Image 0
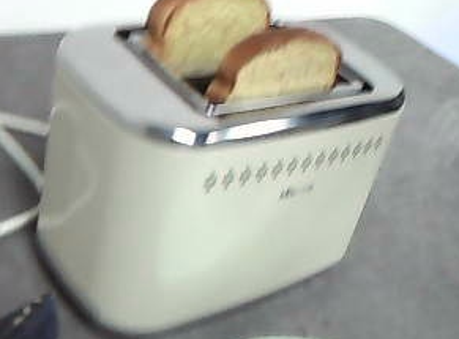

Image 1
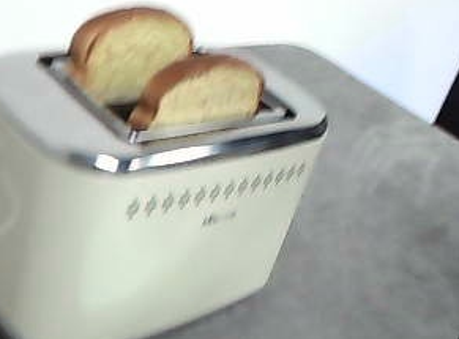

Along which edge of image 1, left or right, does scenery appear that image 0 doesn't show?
right

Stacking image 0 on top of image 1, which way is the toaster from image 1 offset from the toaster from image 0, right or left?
left

